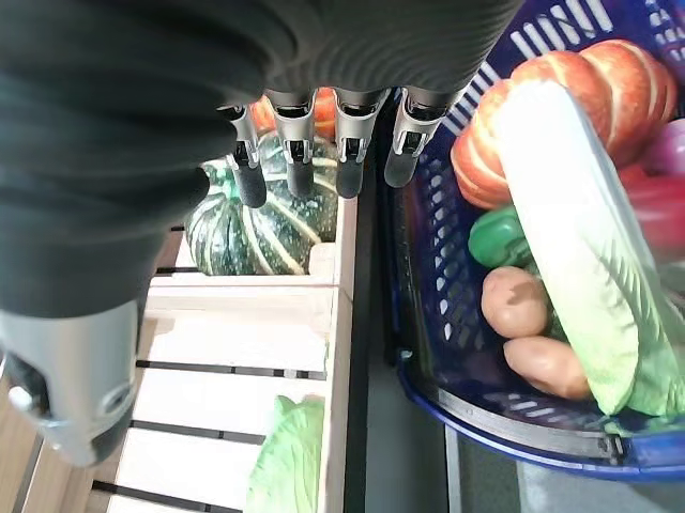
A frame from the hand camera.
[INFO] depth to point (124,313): 0.07 m
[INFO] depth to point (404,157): 0.16 m
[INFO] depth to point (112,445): 0.09 m
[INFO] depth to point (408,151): 0.15 m
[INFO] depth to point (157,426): 0.48 m
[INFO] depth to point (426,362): 0.33 m
